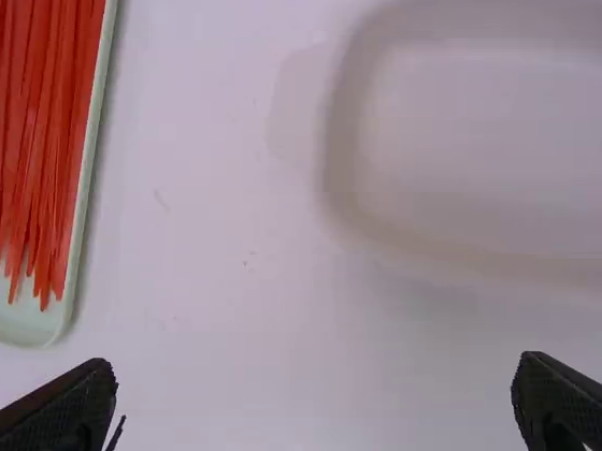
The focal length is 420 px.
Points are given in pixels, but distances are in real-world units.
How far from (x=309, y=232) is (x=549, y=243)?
13.4 centimetres

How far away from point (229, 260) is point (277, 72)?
4.79 inches

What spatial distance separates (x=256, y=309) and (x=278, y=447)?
8.8 centimetres

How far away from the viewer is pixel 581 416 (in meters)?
0.07

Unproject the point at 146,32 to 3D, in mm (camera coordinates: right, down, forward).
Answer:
(-103, -129, 283)

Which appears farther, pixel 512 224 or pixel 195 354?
pixel 195 354

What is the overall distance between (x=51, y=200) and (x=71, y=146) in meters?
0.04

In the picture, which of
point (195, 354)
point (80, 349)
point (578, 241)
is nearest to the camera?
point (578, 241)

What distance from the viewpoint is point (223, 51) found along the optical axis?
270 millimetres

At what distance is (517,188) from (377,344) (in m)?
0.12

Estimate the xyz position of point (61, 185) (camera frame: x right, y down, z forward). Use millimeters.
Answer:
(-165, -28, 294)

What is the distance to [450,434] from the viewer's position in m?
0.24

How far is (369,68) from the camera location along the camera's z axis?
0.806 ft

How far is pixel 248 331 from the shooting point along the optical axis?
26.9 centimetres

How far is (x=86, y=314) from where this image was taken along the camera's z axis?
300 millimetres

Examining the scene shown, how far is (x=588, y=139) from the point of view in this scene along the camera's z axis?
8.46 inches

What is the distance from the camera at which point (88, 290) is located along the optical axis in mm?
299

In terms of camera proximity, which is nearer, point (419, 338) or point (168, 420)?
point (419, 338)

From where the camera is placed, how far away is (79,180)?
0.29 metres

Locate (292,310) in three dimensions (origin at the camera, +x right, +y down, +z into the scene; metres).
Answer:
(-0.005, 0.053, 0.261)

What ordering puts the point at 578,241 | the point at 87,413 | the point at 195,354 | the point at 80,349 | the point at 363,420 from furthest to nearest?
the point at 80,349 → the point at 195,354 → the point at 363,420 → the point at 578,241 → the point at 87,413

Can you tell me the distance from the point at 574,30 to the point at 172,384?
12.39 inches
